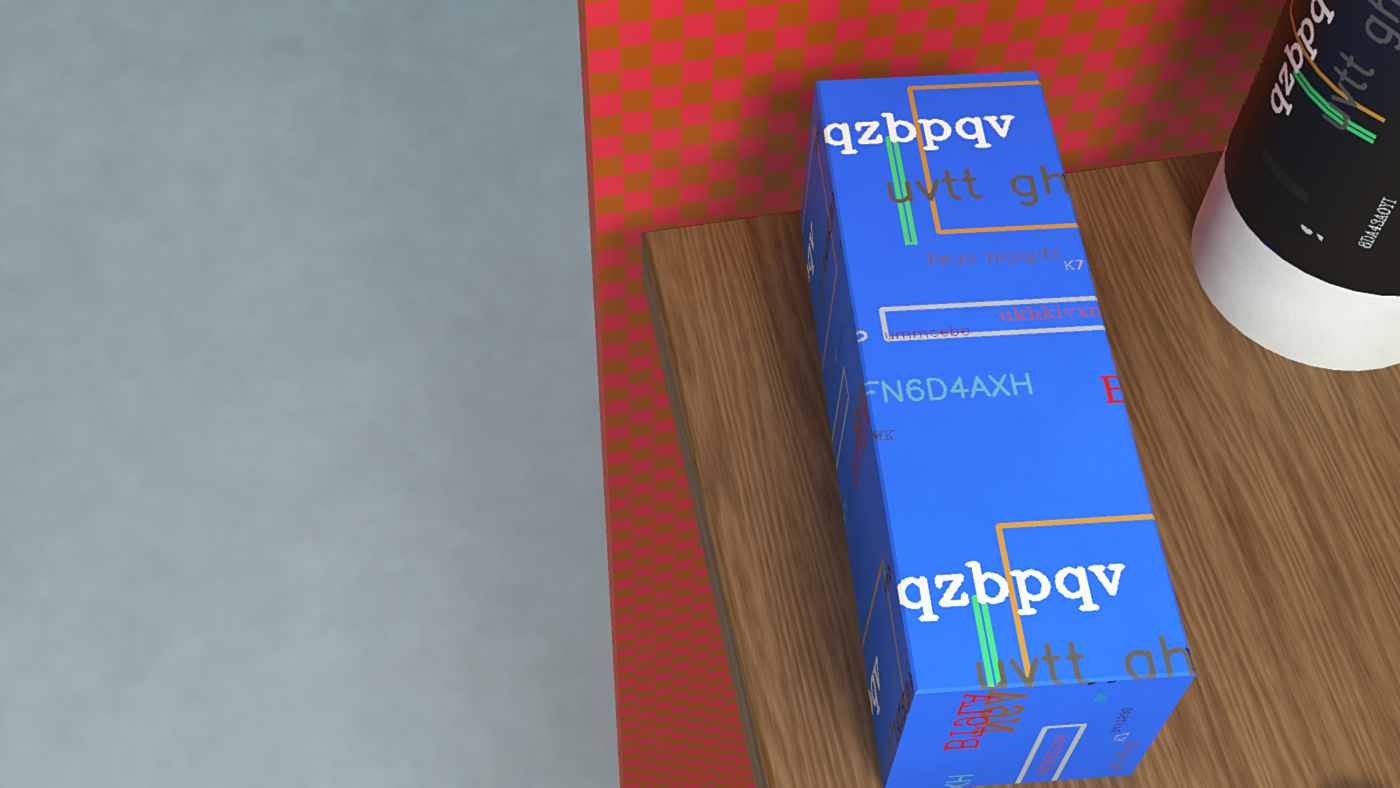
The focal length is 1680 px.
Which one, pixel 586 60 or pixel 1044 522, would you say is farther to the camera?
pixel 586 60

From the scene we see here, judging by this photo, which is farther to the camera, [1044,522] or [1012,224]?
[1012,224]

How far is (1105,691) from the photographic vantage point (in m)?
0.411

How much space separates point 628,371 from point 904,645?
32.1 centimetres

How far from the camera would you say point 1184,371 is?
0.539 m

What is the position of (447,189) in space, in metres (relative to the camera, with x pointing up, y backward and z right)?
(0.198, -1.628, -0.245)

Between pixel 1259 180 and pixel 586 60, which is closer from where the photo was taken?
pixel 1259 180

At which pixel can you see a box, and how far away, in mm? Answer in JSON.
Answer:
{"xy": [981, 442], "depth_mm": 441}

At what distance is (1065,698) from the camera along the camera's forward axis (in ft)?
1.353

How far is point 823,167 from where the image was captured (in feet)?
1.661

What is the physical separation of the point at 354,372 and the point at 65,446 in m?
0.254

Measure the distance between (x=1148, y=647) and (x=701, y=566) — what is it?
1.585 ft

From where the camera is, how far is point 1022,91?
20.12 inches

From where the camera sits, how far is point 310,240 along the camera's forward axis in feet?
5.217

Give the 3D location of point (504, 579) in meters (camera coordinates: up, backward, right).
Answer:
(-0.154, -1.397, -0.163)

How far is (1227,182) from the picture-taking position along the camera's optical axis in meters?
0.529

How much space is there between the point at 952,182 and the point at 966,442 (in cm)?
8.9

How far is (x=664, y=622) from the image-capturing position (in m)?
0.927
